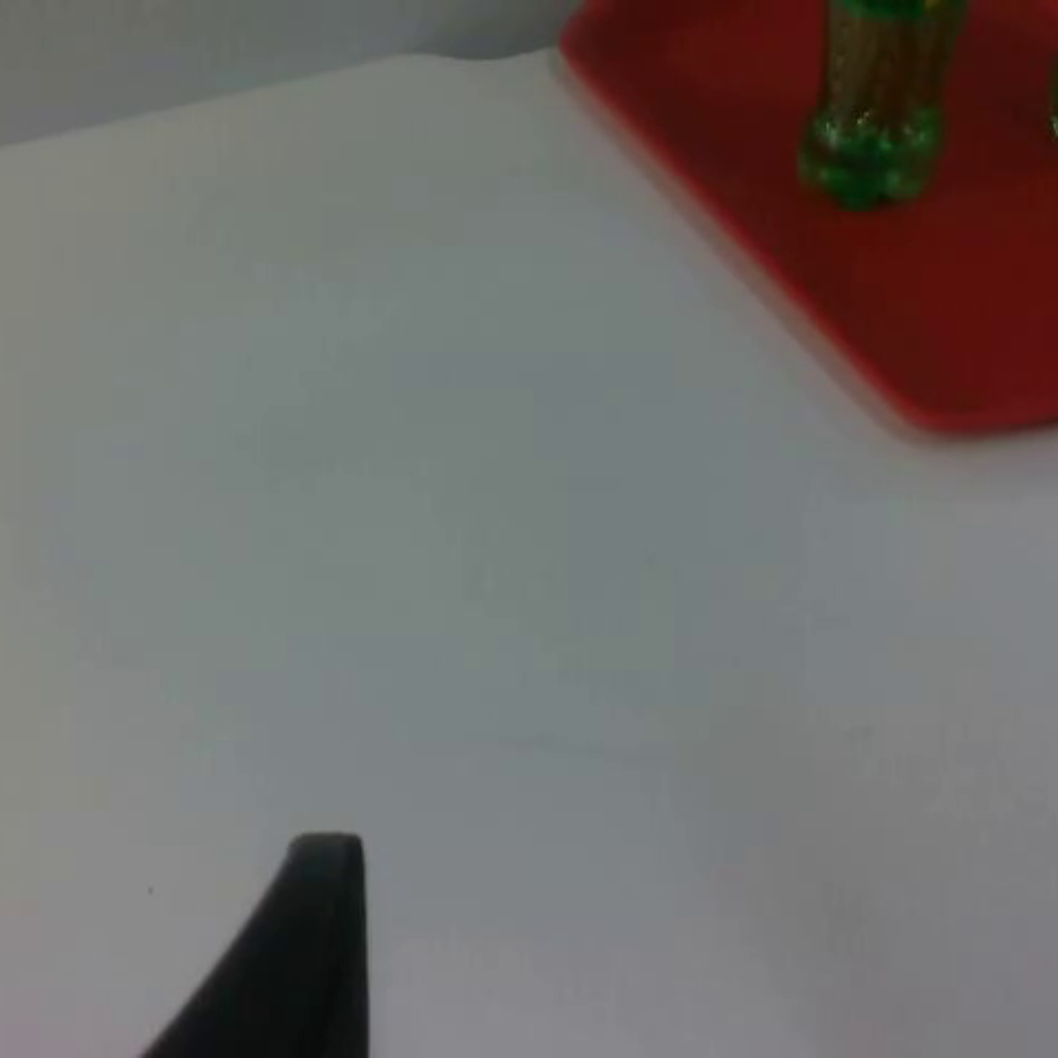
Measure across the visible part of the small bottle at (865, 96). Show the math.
True size ≈ 5.1 cm
Opposite edges: (822, 88), (939, 110)
Size in pixels = √((939 - 822)² + (110 - 88)²) = 119 px
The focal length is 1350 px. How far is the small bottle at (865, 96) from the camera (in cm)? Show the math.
Distance from the camera = focal length · true size / size in pixels = 1350 · 5.1 / 119 = 57.9 cm
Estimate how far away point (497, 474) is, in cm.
54.3
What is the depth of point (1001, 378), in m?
0.545
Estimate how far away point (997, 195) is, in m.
0.620
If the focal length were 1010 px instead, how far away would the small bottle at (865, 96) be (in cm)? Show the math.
Distance from the camera = focal length · true size / size in pixels = 1010 · 5.1 / 119 = 43.3 cm
